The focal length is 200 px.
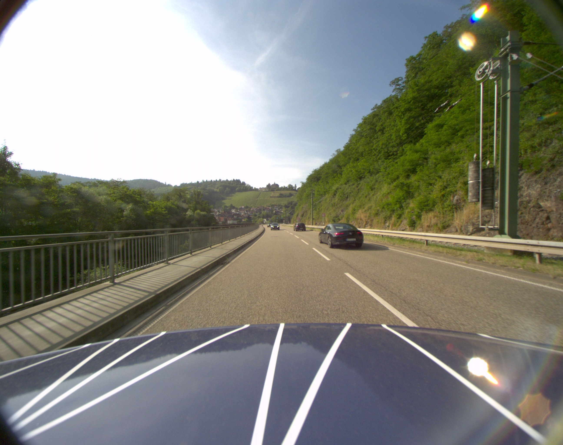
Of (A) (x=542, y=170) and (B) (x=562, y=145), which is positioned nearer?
(B) (x=562, y=145)

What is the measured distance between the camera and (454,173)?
1732 centimetres

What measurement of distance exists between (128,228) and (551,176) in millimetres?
49595

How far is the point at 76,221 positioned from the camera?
2777 cm

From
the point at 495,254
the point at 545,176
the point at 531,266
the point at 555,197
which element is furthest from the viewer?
the point at 545,176

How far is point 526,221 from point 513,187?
8854 millimetres

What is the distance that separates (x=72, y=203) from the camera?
26.1 m

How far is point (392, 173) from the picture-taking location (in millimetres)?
30514

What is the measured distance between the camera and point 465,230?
50.6 feet

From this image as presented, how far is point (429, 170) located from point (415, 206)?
4165 millimetres

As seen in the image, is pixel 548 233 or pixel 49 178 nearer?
pixel 548 233

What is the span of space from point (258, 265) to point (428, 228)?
19866mm

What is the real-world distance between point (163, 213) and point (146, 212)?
10936 millimetres

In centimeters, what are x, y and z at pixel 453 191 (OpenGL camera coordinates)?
(1539, 298, -1784)

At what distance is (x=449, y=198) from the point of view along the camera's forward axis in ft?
59.5

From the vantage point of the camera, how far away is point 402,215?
2549cm

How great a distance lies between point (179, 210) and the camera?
53691 mm

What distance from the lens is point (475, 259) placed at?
6.61 m

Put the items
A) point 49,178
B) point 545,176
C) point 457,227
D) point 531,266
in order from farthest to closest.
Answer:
point 49,178 → point 457,227 → point 545,176 → point 531,266

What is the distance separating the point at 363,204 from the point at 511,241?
32.4 meters

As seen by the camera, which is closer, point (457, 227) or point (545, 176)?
point (545, 176)

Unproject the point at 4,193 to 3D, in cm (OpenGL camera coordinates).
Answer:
(-2706, 306, -1923)

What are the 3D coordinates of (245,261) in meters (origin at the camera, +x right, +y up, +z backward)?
(-1.69, -1.65, -8.98)
